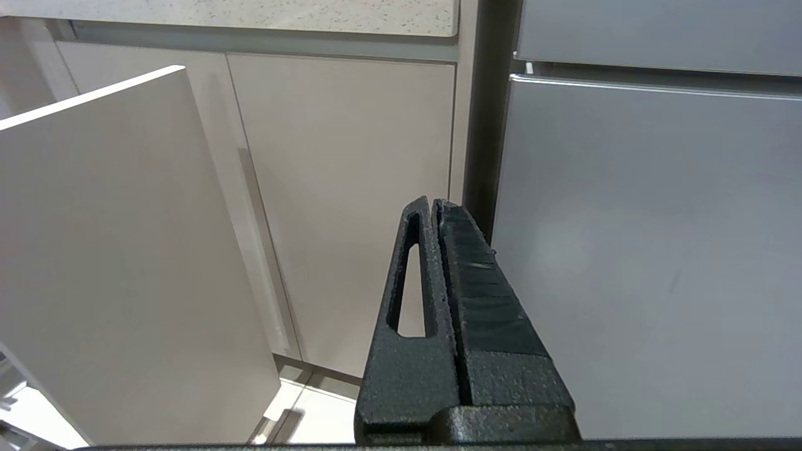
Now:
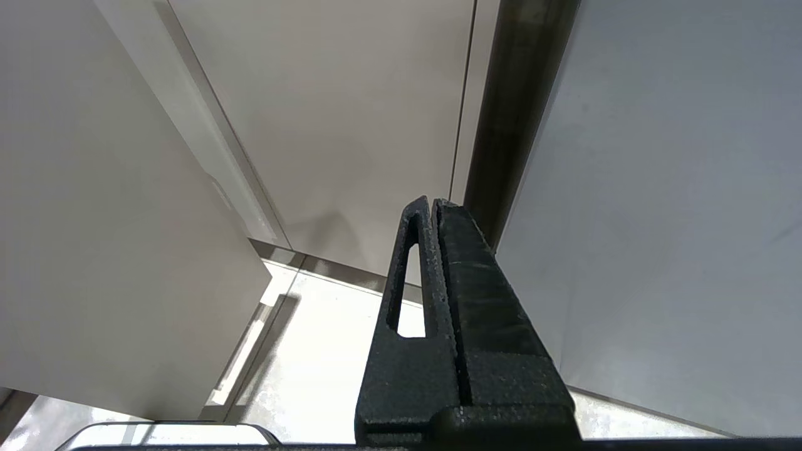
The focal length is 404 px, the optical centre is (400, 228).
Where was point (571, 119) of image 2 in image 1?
[510, 216]
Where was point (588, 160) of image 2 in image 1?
[527, 244]
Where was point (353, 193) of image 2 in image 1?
[362, 297]
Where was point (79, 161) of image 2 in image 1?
[174, 250]
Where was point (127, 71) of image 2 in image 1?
[217, 194]
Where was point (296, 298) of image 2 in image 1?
[300, 413]
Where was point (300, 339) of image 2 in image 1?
out of view
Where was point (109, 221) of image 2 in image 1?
[179, 299]
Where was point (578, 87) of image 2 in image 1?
[510, 195]
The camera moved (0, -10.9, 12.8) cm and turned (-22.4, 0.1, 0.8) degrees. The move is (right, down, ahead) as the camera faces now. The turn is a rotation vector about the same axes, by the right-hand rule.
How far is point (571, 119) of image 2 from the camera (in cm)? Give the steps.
In image 1: (510, 216)
Lens distortion: small
Corrected for the turn = (510, 216) rotated by (22.4, -0.1, -0.8) degrees = (518, 46)
Shift in y = 46 - 119 = -73 px
Pixels from centre = 46 - 228 = -182 px
Depth = (focal length × move down - pixels from centre × move ahead) / shift = (404 × (-10.9) - (-182) × 12.8) / (-73) = (-4403.6 - (-2329.6)) / (-73) = -2074 / (-73) = 28.4 cm
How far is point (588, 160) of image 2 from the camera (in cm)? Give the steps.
In image 1: (527, 244)
Lens distortion: small
Corrected for the turn = (527, 244) rotated by (22.4, -0.1, -0.8) degrees = (534, 78)
Shift in y = 78 - 160 = -82 px
Pixels from centre = 78 - 228 = -150 px
Depth = (focal length × move down - pixels from centre × move ahead) / shift = (404 × (-10.9) - (-150) × 12.8) / (-82) = (-4403.6 - (-1920)) / (-82) = -2483.6 / (-82) = 30.3 cm
